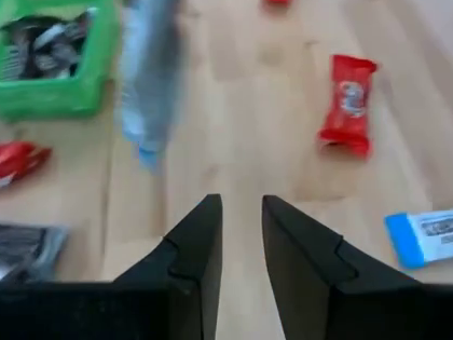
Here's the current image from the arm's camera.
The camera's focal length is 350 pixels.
The horizontal offset in the image from the tool tip to the red candy bar near (343, 131) is eight centimetres to the right.
Measured along the approach axis, the fingertips are short of the red candy bar near (343, 131) by fifteen centimetres.
